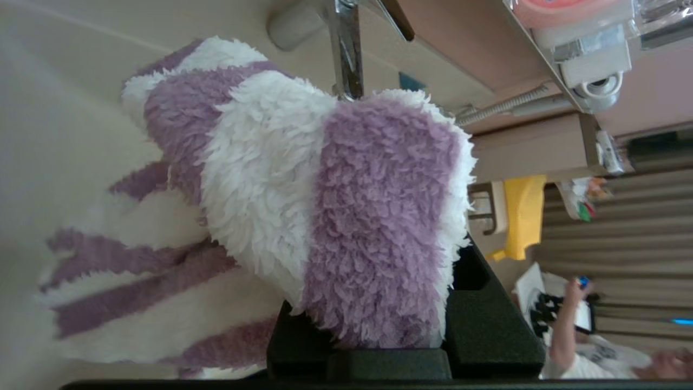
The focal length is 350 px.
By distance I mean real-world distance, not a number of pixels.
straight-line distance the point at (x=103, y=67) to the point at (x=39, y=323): 260 mm
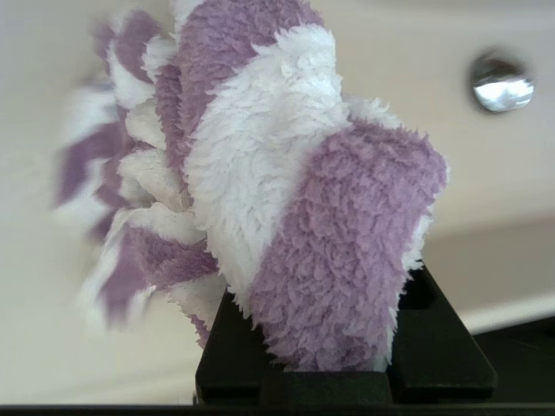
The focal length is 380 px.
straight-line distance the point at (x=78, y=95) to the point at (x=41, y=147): 47 mm
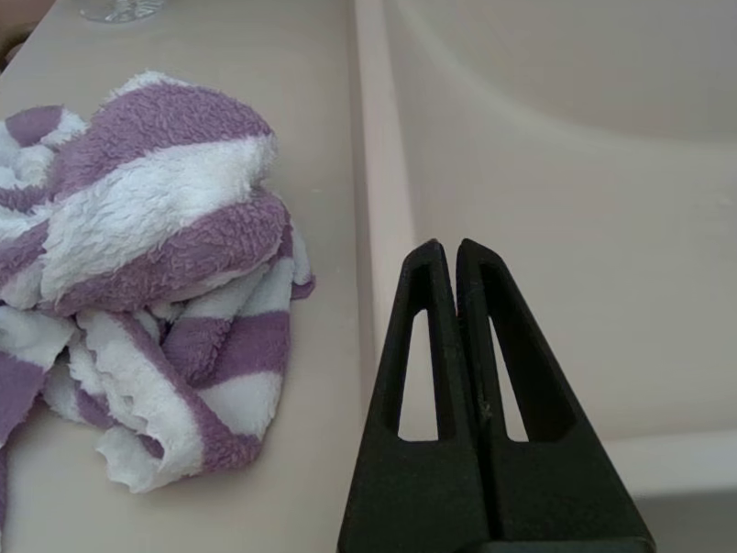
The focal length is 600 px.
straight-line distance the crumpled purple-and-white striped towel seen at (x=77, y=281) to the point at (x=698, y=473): 181 mm
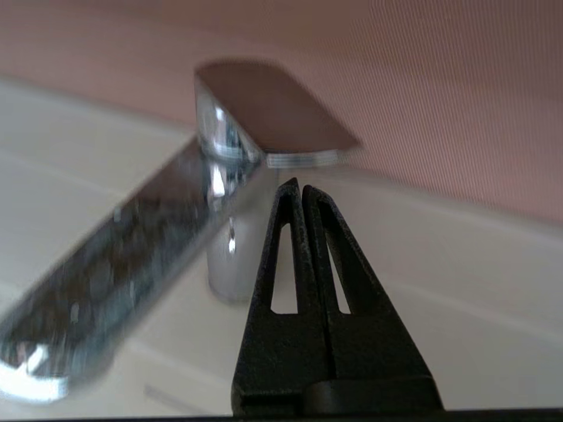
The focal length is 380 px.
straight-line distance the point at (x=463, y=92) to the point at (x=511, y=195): 73 mm
